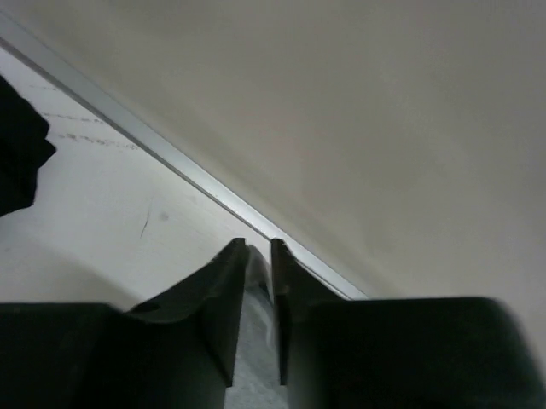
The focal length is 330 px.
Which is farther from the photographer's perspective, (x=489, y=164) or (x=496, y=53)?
(x=489, y=164)

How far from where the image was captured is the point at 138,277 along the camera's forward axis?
0.910 feet

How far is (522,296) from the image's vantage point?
1.158 ft

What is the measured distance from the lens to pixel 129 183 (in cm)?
29.5

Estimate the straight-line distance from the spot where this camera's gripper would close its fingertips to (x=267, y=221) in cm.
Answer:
23.7

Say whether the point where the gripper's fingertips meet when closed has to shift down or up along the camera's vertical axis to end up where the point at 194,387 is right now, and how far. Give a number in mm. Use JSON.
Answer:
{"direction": "down", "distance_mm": 19}

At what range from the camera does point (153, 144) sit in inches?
12.61

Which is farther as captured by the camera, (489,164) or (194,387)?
(489,164)

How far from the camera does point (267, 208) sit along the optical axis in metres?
0.372

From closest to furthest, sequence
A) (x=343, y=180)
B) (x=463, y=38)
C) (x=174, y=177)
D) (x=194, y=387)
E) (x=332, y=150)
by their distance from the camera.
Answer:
(x=194, y=387) < (x=463, y=38) < (x=332, y=150) < (x=343, y=180) < (x=174, y=177)

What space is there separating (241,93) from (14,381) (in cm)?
25.4

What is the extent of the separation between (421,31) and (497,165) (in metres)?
0.117

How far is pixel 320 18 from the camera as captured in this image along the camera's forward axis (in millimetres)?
198

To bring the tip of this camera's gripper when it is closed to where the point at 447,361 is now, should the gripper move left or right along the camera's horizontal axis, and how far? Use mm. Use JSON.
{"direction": "right", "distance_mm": 21}

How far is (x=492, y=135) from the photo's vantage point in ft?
0.726

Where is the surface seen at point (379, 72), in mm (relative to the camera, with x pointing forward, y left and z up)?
(212, -72, 88)

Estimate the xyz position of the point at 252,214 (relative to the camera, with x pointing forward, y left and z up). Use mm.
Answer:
(374, 16, -6)

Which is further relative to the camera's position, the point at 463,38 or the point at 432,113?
the point at 432,113

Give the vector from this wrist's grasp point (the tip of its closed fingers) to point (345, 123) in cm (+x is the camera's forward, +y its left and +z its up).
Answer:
(10.3, -6.4, 8.2)

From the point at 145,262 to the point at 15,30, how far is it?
218 millimetres

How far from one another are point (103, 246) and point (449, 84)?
0.900ft

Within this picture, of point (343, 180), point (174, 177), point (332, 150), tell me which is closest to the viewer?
point (332, 150)

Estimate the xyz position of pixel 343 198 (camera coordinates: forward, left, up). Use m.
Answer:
(0.319, -0.073, 0.011)

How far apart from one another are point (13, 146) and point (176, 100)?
125 mm

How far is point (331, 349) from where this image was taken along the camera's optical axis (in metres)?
0.031

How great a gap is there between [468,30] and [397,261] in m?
0.254

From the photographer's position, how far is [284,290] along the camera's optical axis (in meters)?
0.085
